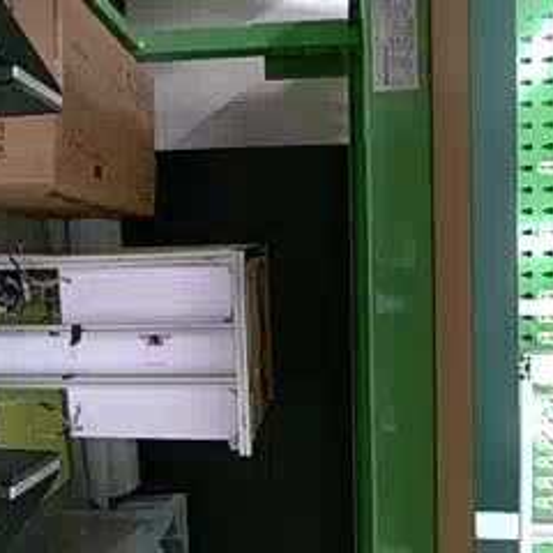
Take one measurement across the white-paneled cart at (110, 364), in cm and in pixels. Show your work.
Real span ≈ 32.9 cm
Endpoints: (110, 256), (110, 436)
Apparent span = 436 - 256 = 180 px
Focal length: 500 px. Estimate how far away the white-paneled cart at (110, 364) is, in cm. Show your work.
Distance = focal length * real span / apparent span = 500 * 32.9 / 180 = 91.4 cm
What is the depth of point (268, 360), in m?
1.092
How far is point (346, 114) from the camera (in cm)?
129.6
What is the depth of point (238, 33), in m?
1.038
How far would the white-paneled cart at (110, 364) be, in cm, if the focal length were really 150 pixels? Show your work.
Distance = focal length * real span / apparent span = 150 * 32.9 / 180 = 27.4 cm
